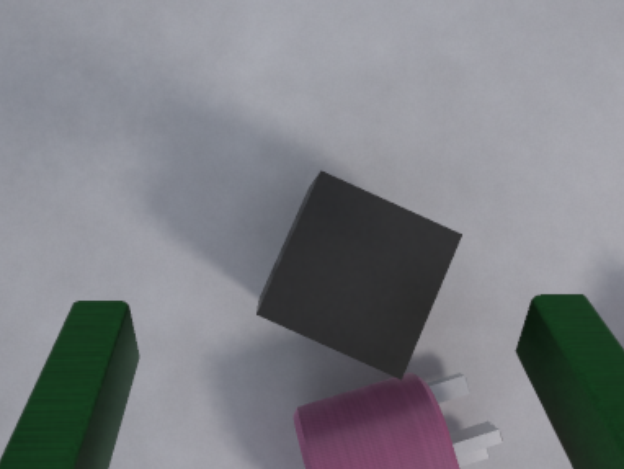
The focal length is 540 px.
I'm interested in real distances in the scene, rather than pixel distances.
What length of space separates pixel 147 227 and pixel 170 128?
1.44 inches

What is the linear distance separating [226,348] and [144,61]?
0.107 metres

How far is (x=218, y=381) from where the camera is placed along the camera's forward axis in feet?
0.631

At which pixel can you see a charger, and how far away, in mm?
(389, 450), 163 mm

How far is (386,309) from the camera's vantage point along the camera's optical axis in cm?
15.3

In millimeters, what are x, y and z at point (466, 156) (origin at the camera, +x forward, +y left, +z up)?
(201, -57, 29)

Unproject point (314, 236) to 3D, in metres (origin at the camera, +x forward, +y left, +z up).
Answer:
(0.152, -0.001, 0.000)

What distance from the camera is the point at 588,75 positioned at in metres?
0.206

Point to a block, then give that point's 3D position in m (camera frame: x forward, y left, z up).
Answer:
(358, 273), at (0.153, -0.013, -0.011)

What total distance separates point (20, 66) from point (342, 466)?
17.2 cm

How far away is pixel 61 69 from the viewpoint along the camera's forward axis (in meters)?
0.190

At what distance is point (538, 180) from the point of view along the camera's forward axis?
0.667 ft

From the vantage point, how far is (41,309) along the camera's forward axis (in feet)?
0.616

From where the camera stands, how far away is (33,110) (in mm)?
189

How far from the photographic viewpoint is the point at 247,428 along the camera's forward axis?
0.193 meters
